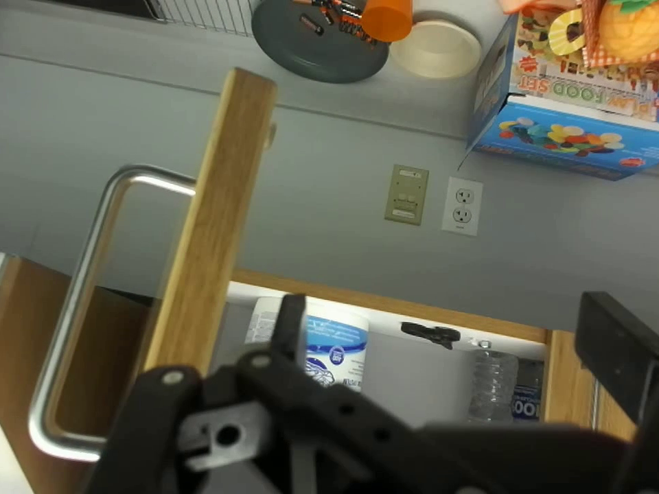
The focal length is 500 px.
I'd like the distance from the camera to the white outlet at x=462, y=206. It's 99 centimetres away.
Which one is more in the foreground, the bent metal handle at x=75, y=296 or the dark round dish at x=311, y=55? The bent metal handle is in front.
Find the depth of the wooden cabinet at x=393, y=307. About 60 centimetres from the camera.
